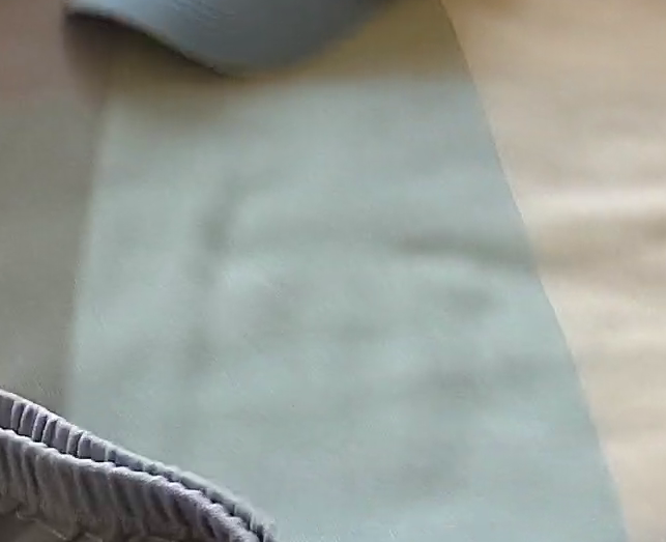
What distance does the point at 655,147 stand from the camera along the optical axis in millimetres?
342

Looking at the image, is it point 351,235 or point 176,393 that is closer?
point 176,393

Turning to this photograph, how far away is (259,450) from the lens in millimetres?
234

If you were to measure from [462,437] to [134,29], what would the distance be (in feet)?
0.91

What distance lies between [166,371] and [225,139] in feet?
0.40

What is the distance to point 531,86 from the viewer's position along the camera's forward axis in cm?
36.8

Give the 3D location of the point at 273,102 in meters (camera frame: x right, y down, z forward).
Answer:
(-0.026, -0.079, 0.351)

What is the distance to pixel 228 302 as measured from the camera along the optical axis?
273 millimetres

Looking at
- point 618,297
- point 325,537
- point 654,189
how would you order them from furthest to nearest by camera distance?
point 654,189
point 618,297
point 325,537

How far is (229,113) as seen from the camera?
345 mm

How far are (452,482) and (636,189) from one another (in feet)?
0.56

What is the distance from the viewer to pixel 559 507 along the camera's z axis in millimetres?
222

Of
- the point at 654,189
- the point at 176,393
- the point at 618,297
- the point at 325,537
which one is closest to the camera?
the point at 325,537

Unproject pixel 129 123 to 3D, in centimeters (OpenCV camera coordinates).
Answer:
(-9.0, -6.9, 33.9)

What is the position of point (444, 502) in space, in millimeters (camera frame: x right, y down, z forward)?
(34, 69, 224)

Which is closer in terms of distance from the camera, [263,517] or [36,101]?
[263,517]

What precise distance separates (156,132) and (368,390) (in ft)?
0.53

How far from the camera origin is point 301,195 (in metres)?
0.31

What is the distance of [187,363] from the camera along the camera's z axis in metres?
0.26

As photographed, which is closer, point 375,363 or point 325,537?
point 325,537

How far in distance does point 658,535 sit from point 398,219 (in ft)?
0.50

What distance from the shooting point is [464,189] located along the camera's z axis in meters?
0.32

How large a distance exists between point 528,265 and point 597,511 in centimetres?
10.2
